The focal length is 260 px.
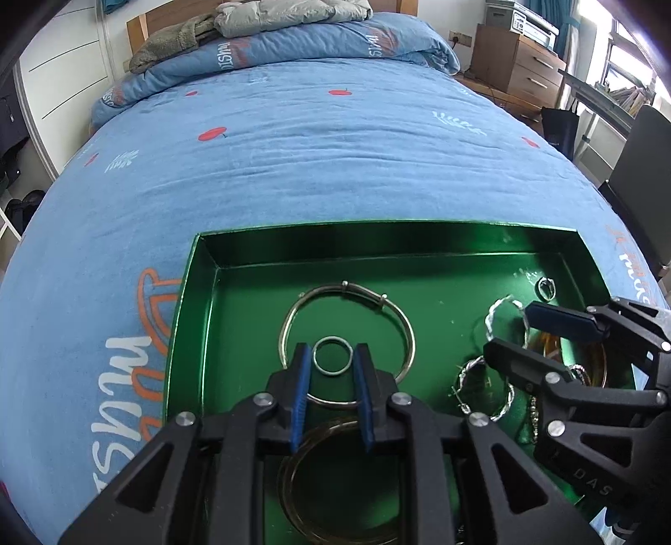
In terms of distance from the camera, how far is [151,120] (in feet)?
1.314

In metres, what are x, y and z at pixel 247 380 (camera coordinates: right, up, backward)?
(-0.044, -0.051, -0.123)

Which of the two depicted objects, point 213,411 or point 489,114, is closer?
point 213,411

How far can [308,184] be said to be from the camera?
21.3 centimetres

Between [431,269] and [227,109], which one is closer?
[431,269]

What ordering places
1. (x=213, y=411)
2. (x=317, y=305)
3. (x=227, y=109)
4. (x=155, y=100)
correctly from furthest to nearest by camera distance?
(x=155, y=100)
(x=227, y=109)
(x=317, y=305)
(x=213, y=411)

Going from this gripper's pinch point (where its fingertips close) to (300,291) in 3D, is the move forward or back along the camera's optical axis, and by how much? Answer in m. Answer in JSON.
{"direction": "forward", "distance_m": 0.019}

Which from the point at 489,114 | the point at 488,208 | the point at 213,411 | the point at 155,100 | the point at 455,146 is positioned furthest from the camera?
the point at 155,100

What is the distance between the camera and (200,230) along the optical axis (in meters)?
0.182

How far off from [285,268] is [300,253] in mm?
14

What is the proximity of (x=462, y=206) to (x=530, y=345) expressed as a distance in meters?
0.133

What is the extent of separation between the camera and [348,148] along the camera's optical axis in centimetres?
25.3

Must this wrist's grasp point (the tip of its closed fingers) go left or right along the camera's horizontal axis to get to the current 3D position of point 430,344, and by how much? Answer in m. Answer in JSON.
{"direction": "right", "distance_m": 0.055}

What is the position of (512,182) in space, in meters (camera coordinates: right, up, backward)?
(0.221, 0.122, -0.241)

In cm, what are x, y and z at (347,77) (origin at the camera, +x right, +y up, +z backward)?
(3.7, 49.5, -47.6)

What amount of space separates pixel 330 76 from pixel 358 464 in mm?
704

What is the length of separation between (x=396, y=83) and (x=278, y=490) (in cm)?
70.4

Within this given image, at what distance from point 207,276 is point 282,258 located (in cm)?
4.8

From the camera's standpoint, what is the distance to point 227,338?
0.135m

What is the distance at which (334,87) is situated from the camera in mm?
412

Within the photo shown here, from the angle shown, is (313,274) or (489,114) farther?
(489,114)

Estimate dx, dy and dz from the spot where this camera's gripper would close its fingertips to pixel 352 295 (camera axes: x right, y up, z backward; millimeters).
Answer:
(12, 27, -18)

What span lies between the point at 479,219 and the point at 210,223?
226mm

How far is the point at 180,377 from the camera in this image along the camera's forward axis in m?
0.101

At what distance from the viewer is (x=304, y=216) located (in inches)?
7.42

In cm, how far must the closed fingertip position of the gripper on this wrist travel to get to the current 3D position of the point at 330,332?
1.1

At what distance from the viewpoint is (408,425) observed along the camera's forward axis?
0.067 meters
